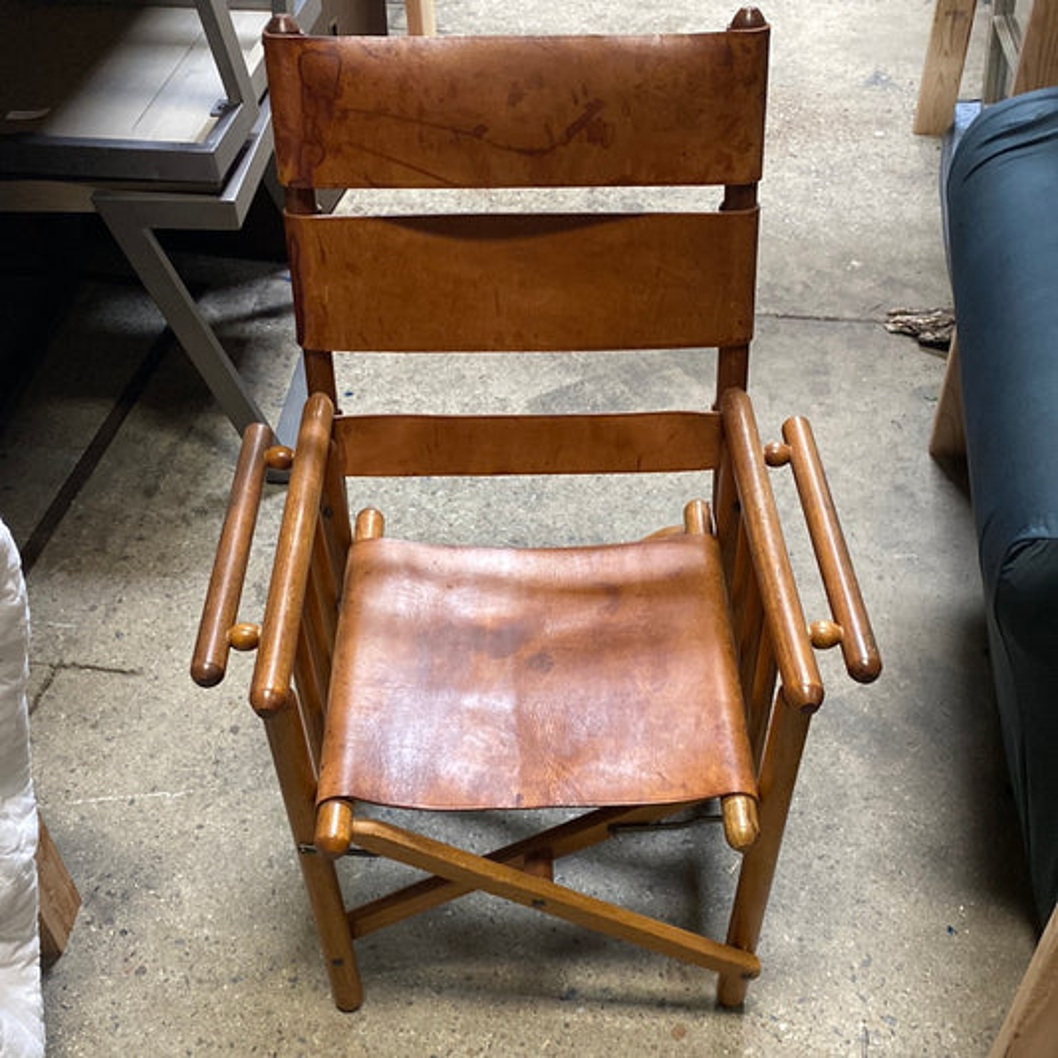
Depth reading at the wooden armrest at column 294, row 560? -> approx. 6.3 feet
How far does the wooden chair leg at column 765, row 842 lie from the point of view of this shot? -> approx. 6.5 feet
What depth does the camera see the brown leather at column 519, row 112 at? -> approx. 6.5 feet
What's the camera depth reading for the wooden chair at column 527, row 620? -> approx. 7.0 feet
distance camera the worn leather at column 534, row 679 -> approx. 6.8 feet
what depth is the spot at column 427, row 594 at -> approx. 7.1 feet
